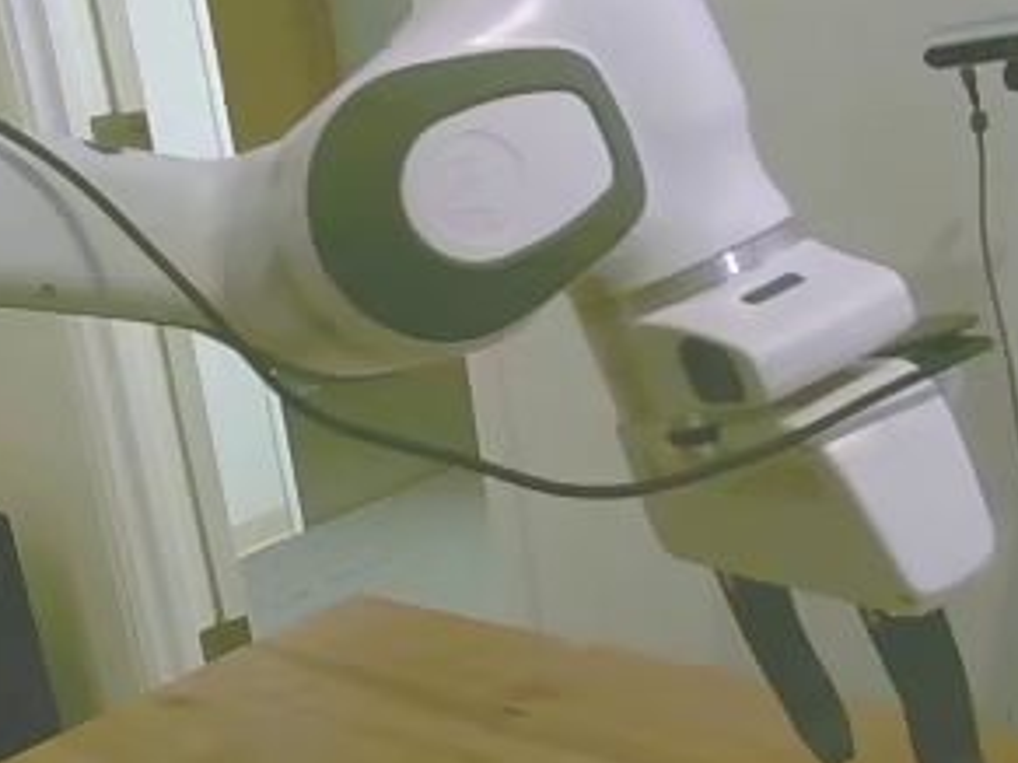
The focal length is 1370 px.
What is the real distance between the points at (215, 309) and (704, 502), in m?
0.201
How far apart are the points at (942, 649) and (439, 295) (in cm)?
21.4
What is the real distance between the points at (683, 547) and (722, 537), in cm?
4.6
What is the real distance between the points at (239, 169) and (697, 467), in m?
0.208
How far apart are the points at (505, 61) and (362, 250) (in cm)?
7.5
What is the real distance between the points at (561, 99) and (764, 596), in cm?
23.4
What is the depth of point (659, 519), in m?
0.595
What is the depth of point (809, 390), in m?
0.434
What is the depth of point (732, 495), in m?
0.514
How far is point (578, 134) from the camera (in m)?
0.427
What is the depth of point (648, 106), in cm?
45.2
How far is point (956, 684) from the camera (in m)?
0.481
